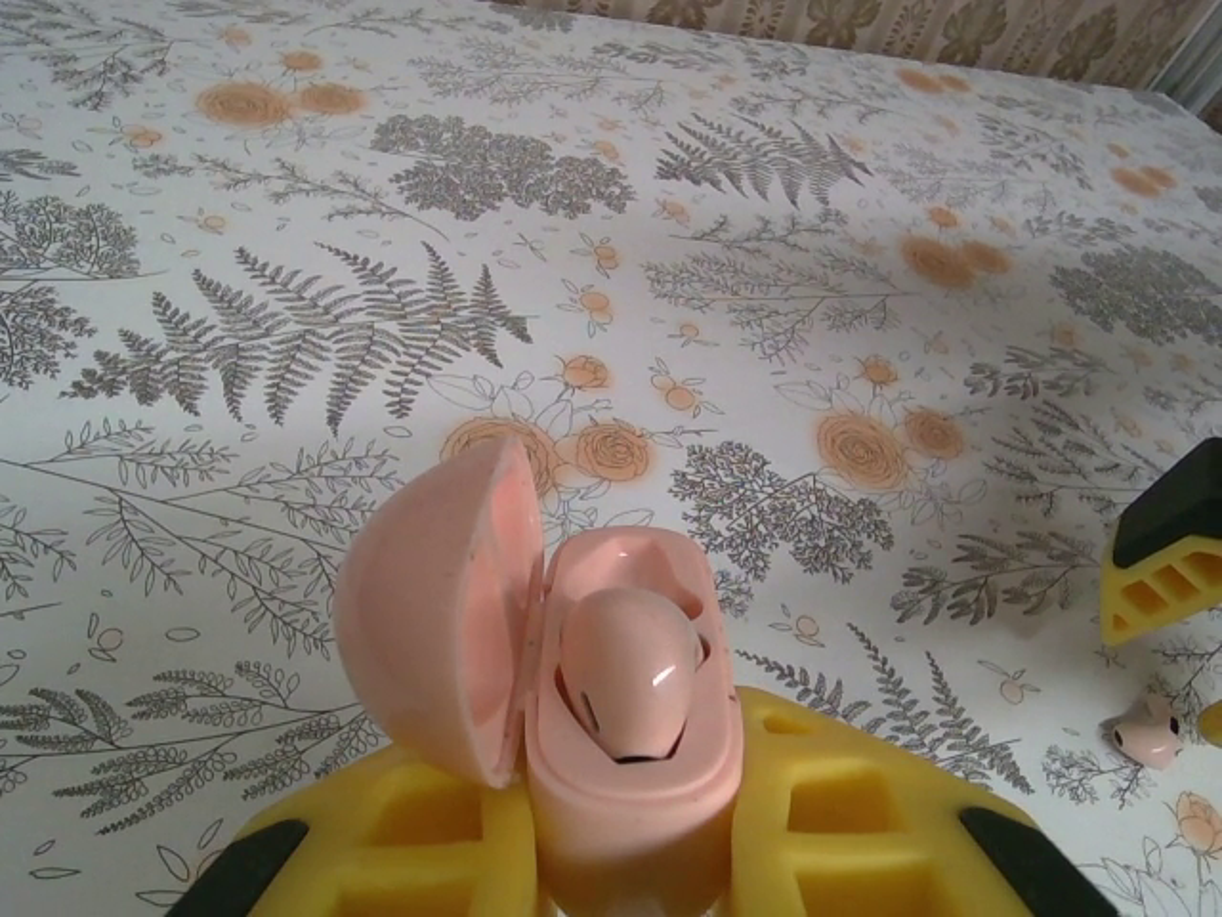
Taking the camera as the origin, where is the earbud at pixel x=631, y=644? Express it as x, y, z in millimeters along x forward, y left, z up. (65, -1, -16)
